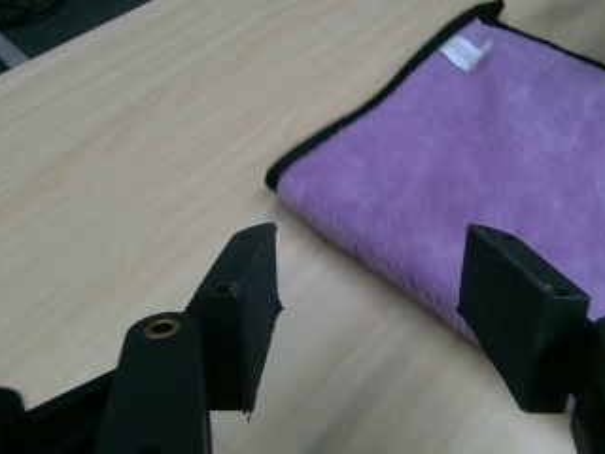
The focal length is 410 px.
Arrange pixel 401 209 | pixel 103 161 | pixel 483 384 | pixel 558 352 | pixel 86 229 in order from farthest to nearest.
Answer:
pixel 103 161 → pixel 86 229 → pixel 401 209 → pixel 483 384 → pixel 558 352

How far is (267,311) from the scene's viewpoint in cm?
9.4

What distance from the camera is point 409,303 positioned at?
0.553ft

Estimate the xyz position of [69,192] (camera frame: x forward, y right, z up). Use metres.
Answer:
(0.220, -0.120, 0.018)

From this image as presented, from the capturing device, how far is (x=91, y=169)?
228 millimetres

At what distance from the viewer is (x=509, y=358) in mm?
78

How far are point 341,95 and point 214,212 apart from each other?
0.344 ft

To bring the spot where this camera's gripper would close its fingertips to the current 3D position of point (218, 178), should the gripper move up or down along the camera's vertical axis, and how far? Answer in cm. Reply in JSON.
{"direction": "up", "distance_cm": 3.2}

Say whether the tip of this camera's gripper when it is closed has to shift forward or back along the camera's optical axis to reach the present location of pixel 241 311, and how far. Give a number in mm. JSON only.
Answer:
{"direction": "back", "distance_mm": 39}

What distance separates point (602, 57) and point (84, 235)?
0.318 meters

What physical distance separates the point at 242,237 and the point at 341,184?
0.094m

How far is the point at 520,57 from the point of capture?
0.233 metres

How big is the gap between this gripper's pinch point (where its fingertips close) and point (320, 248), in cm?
7.5

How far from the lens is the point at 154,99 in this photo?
256mm

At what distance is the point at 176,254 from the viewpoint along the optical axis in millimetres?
193

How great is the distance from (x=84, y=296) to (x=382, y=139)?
0.155 meters

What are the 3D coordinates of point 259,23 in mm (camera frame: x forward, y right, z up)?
(294, -30, 144)

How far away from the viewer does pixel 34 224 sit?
211 mm

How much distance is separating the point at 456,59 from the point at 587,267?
140 mm

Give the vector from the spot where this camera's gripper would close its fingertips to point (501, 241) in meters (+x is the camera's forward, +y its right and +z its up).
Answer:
(-0.025, 0.025, 0.004)

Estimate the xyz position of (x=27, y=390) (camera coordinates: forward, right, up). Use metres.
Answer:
(0.165, -0.105, -0.063)

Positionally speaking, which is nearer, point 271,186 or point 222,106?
point 271,186

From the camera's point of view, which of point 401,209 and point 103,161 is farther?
point 103,161

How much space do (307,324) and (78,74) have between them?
230mm

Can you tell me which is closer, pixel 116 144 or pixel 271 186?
pixel 271 186

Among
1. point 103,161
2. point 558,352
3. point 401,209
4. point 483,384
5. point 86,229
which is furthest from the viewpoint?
point 103,161

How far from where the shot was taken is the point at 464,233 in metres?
0.169
